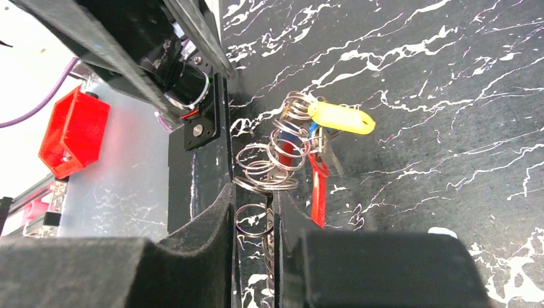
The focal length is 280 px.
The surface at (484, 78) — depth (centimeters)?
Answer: roughly 23.9 centimeters
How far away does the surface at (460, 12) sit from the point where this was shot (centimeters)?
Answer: roughly 26.9 centimeters
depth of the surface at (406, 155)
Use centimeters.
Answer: roughly 25.4 centimeters
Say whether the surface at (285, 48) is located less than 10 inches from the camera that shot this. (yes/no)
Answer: no
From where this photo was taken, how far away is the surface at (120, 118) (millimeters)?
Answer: roughly 616 millimeters
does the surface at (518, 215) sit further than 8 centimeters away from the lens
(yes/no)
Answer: yes
